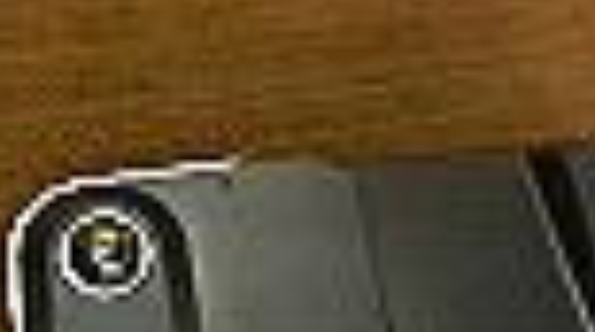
how far is it the spot at pixel x=320, y=235 to the floor at x=351, y=11
[A] 3916 mm
[B] 917 mm
[C] 444 mm
[D] 1895 mm

C

how far is it the spot at pixel x=328, y=189 to the spot at pixel x=436, y=328
[A] 85 mm
[B] 134 mm

B

how far is it the spot at pixel x=506, y=281 to the spot at pixel x=490, y=266
(in millimetres)

18 mm

how far is it the spot at pixel x=42, y=81 to the spot at pixel x=42, y=127
[A] 120 mm
[B] 48 mm
[C] 30 mm
[D] 76 mm

B

So how much further back is the floor at x=351, y=11 than the spot at pixel x=320, y=235, then?
[A] 673 mm
[B] 373 mm

B

the depth at the spot at pixel x=42, y=127?
[A] 494 mm
[B] 796 mm
[C] 2064 mm
[D] 1282 mm

B

